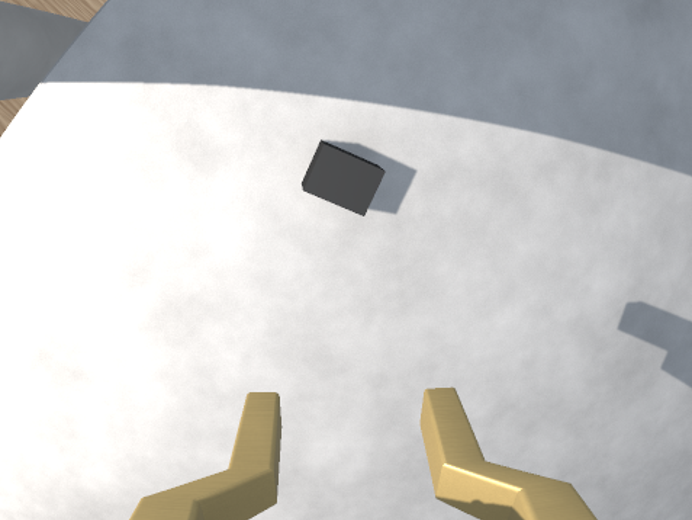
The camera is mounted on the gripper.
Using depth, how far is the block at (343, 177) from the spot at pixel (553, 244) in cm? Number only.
14.9
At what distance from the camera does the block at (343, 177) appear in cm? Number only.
28.6
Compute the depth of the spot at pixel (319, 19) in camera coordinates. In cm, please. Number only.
27.7
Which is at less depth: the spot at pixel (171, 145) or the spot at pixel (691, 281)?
spot at pixel (171, 145)
